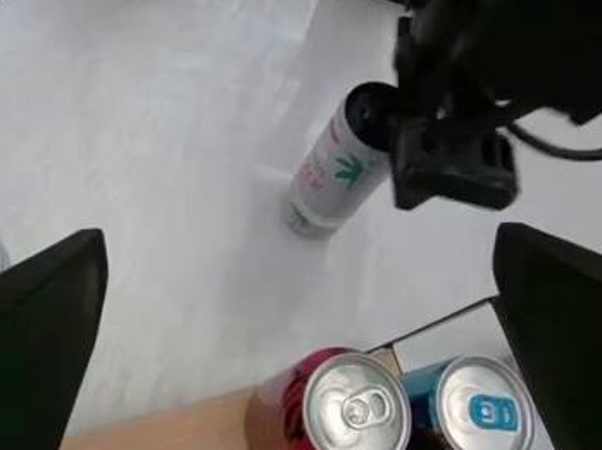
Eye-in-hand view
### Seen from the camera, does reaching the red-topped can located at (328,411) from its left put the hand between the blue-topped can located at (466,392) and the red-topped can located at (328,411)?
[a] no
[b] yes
[a] no

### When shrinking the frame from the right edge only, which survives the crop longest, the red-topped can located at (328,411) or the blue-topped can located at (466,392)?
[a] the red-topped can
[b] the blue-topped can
[a] the red-topped can

